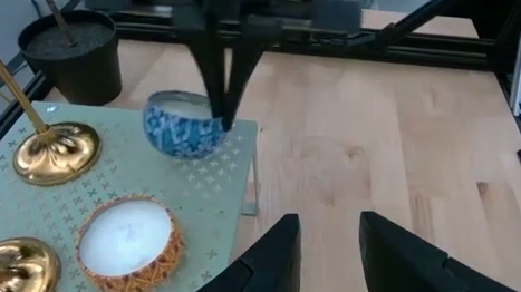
Which direction and how far sideways to align the fingertips with the gold candle stick holder located at (x=58, y=153) in meters? Tell me briefly.
Answer:
Estimate: 0.197 metres to the left.
Please estimate how far the gold candle stick holder located at (x=58, y=153) lies ahead of the gripper tips along its pointing axis. Measure in meters. Tell me briefly.
Answer:
0.173 metres along the approach axis.
If the hand keeps moving straight where it points, how far until the fingertips are level with the blue-and-white bowl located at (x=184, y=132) in meters? Tell me briefly.
Answer:
0.148 metres or so.
What's the horizontal offset of the blue-and-white bowl from the tool tip in this view in meters? Tell me briefly.
Answer:
Estimate: 0.087 metres to the left.
Checking alignment with the orange patterned candle cup: does the arm go left or right? Tell me briefly.
Answer:
That's left.
vertical offset of the orange patterned candle cup from the tool axis in the gripper's frame in meters? Tell me briefly.
Answer:
0.066 metres down relative to the gripper axis.
Estimate depth: the orange patterned candle cup. Measure in meters. Tell me briefly.
Answer:
Roughly 0.221 metres from the viewpoint.
